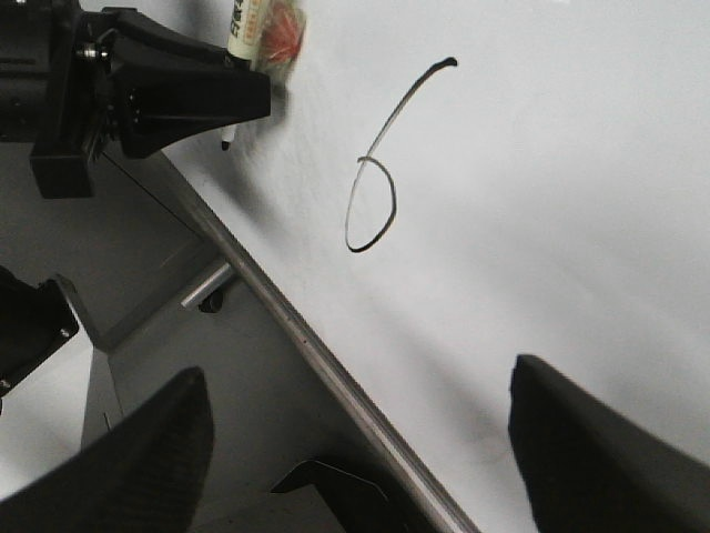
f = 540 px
* **pixel <162, 51> distance to camera:** 26.0 cm
* **pixel <425, 43> range from camera:** 21.3 cm
* **pixel <514, 214> range from camera:** 19.8 cm
* **z offset pixel <295, 158> from pixel <478, 99>:** 10.1 cm
* **depth reading for pixel <477, 268>:** 21.7 cm
